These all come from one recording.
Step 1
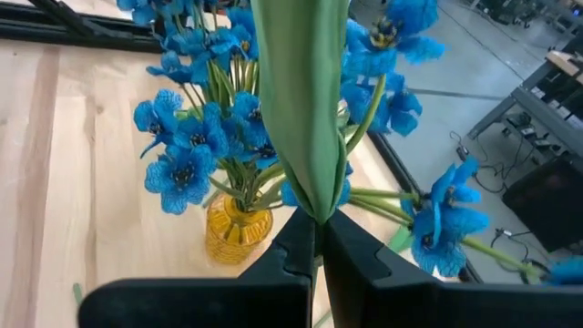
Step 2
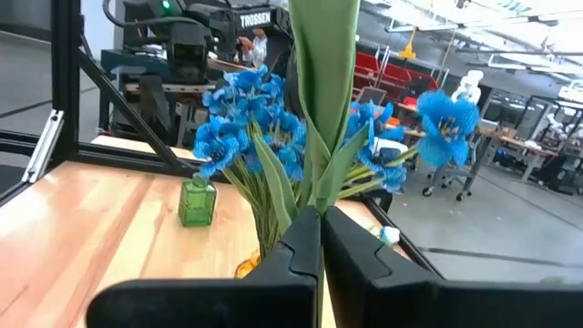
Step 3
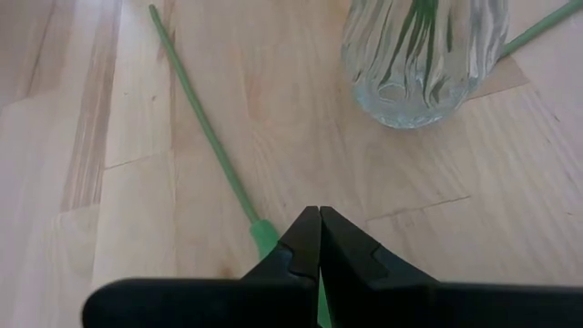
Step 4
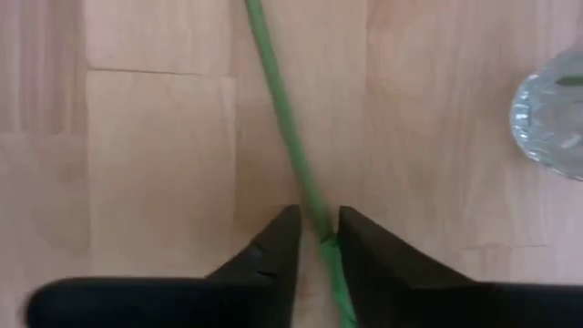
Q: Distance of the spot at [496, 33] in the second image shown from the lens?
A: The camera is 4552 millimetres from the spot at [496, 33] in the second image shown.
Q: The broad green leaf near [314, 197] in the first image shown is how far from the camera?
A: Maybe 99 millimetres.
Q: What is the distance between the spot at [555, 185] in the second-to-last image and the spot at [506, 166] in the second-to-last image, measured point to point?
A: About 19 millimetres.
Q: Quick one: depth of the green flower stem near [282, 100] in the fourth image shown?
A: Roughly 98 millimetres from the viewpoint.
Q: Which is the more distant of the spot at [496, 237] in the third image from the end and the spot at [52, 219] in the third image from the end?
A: That's the spot at [496, 237] in the third image from the end.
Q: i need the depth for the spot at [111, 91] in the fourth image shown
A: Maybe 88 millimetres.
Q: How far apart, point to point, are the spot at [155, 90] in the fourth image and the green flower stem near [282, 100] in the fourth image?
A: Around 40 millimetres, point to point.
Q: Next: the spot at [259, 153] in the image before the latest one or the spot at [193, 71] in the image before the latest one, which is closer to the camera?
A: Pretty sure it's the spot at [259, 153] in the image before the latest one.
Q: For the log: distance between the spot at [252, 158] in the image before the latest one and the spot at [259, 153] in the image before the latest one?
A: My estimate is 4 millimetres.
